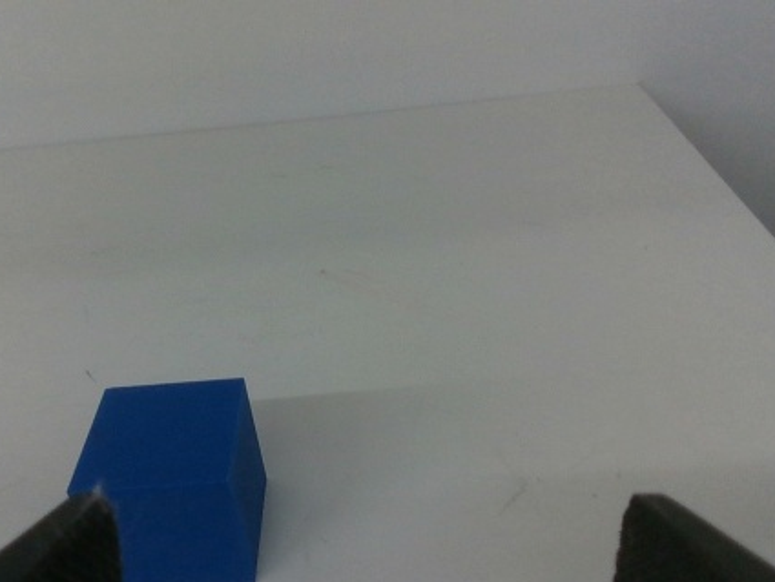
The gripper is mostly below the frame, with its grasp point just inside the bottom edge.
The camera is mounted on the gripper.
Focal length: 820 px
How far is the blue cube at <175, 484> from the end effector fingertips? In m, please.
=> 0.139
